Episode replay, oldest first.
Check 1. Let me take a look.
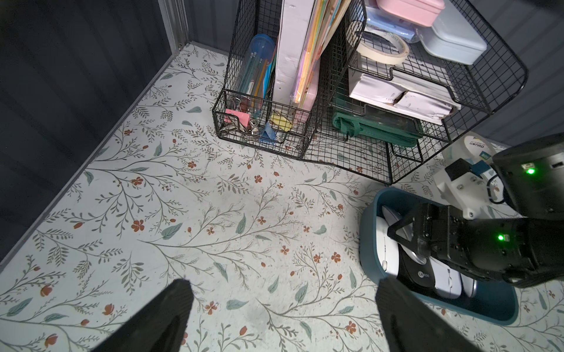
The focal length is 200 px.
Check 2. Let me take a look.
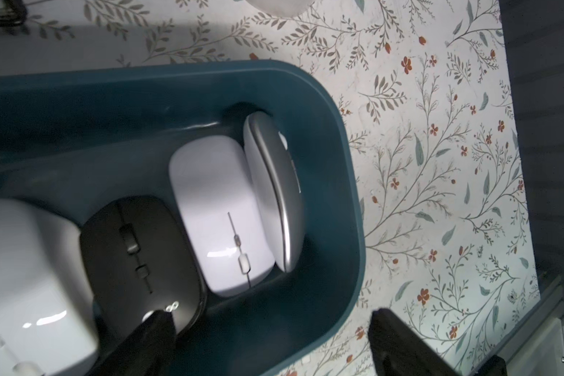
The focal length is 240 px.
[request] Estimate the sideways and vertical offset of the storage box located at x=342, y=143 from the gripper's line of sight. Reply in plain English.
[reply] Needs 1.9 inches to the right and 1.5 inches up to point at the storage box located at x=342, y=143.
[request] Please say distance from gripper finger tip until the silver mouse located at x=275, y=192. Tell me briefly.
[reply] About 3.0 inches straight-line.
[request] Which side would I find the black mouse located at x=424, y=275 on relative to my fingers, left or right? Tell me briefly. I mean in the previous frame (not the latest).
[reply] Confirmed: right.
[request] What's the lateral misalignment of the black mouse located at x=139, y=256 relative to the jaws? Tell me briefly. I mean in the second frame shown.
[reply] 3.0 inches to the left, roughly.
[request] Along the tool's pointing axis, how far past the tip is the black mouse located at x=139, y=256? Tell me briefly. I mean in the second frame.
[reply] 1.9 inches ahead.
